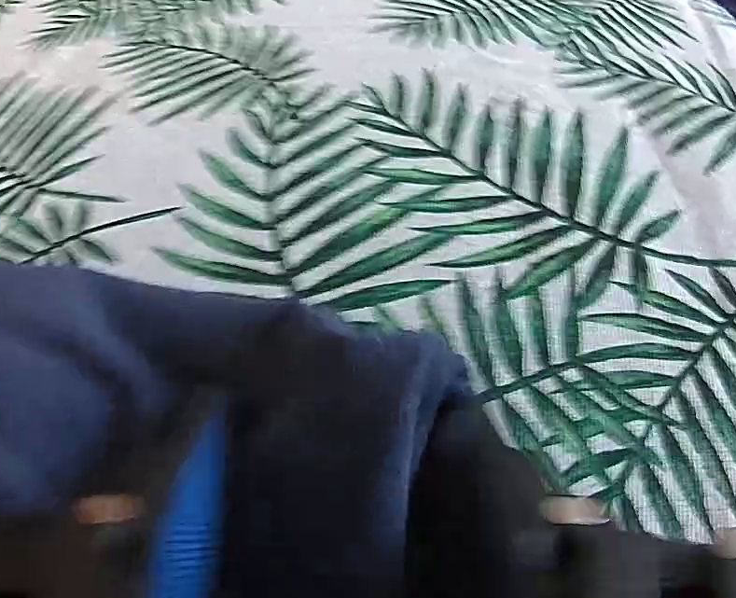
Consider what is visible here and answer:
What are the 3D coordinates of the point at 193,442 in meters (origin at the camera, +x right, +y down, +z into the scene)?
(-0.029, 0.024, 0.092)

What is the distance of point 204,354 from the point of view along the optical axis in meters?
0.12

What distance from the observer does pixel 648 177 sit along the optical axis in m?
0.16

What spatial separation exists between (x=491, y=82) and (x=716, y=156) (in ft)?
0.28

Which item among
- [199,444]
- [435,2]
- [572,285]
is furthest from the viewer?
[435,2]

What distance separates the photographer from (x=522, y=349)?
13.5 cm

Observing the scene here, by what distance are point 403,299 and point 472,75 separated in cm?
10.1

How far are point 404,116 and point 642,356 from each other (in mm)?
107

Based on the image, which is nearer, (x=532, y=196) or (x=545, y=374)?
(x=545, y=374)

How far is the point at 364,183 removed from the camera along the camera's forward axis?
16.8cm

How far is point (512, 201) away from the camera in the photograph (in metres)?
0.16

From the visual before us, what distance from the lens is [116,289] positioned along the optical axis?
0.12 m

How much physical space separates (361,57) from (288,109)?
0.134ft

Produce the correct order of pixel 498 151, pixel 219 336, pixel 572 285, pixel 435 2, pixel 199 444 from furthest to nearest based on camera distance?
pixel 435 2
pixel 498 151
pixel 572 285
pixel 219 336
pixel 199 444

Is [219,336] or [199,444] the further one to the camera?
[219,336]

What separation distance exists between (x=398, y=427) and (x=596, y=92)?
154 mm

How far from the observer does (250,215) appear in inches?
6.41

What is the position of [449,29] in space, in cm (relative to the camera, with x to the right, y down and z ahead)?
(3.4, -11.0, 21.9)

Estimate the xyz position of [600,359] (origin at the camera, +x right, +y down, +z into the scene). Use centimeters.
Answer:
(5.6, 1.5, 13.2)

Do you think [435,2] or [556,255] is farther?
[435,2]

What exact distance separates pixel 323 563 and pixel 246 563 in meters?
0.01

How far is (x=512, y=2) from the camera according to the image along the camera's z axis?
0.765 ft

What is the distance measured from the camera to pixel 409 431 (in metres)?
0.10
